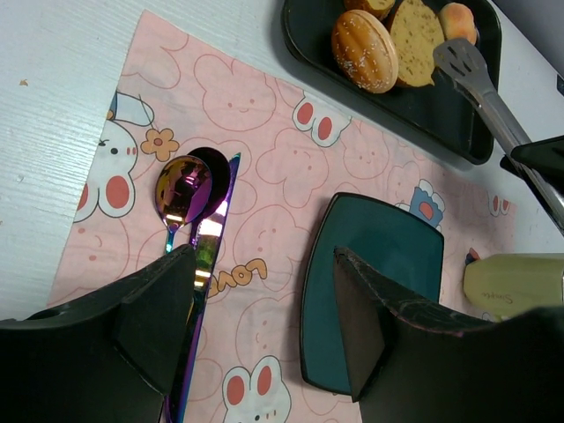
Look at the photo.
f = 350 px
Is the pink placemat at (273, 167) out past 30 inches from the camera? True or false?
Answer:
false
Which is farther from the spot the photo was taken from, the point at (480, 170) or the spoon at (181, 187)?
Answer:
the point at (480, 170)
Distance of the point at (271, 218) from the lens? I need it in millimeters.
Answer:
301 millimeters
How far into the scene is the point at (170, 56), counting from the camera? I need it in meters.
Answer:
0.267 meters
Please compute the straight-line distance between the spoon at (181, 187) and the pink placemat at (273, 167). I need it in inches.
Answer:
3.9 inches
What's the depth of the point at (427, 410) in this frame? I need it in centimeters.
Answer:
6.3 centimeters
